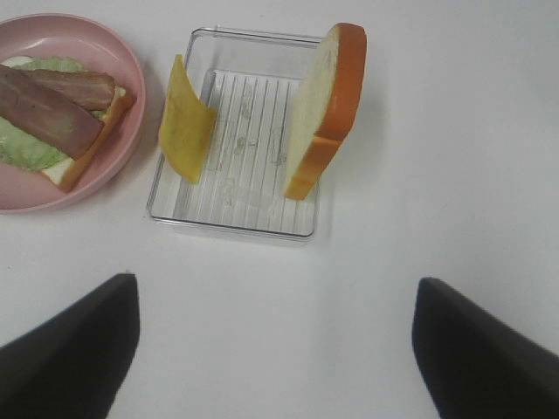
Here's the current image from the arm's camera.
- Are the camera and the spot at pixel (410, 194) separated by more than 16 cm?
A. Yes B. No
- A
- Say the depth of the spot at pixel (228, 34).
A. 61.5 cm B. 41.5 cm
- B
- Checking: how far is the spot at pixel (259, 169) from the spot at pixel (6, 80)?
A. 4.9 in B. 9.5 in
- B
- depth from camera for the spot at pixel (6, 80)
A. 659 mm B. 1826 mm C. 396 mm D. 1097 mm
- C
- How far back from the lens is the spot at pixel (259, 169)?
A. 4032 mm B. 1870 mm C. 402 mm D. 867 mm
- C
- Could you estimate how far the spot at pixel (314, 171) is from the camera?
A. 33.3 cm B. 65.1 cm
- A
